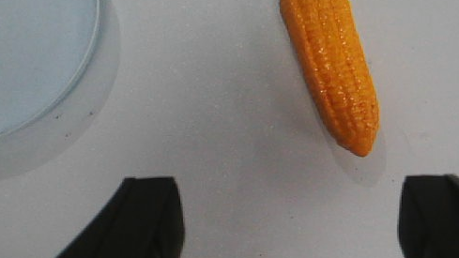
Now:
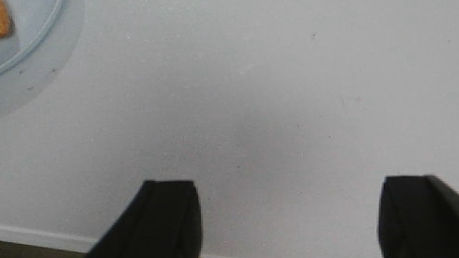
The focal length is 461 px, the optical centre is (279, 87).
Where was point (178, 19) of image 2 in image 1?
[219, 50]
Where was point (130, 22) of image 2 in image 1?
[168, 56]
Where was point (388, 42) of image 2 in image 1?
[456, 66]
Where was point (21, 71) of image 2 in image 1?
[57, 116]
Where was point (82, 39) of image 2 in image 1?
[118, 78]
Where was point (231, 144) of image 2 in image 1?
[283, 189]
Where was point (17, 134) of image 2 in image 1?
[56, 185]
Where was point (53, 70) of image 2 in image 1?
[91, 114]
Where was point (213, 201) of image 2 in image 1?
[266, 255]
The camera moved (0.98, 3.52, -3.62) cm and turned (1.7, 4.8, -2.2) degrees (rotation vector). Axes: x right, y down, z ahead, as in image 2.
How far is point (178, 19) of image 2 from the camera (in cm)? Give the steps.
Same point in image 1: (219, 50)
Lens distortion: small
Corrected for the turn = (219, 50) rotated by (-1.7, -4.8, 2.2) degrees = (181, 60)
Disparity in y = 60 - 19 = 41 px
Pixels from centre = 60 - 87 = -27 px
Depth = (focal length · move down - pixels from centre · move ahead) / disparity = (461 · 3.52 - (-27) · (-3.62)) / 41 = (1622.72 - 97.74) / 41 = 1524.98 / 41 = 37.2 cm
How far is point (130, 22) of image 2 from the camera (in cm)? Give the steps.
Same point in image 1: (168, 56)
Lens distortion: small
Corrected for the turn = (168, 56) rotated by (-1.7, -4.8, 2.2) degrees = (127, 64)
Disparity in y = 64 - 22 = 42 px
Pixels from centre = 64 - 87 = -23 px
Depth = (focal length · move down - pixels from centre · move ahead) / disparity = (461 · 3.52 - (-23) · (-3.62)) / 42 = (1622.72 - 83.26) / 42 = 1539.46 / 42 = 36.7 cm
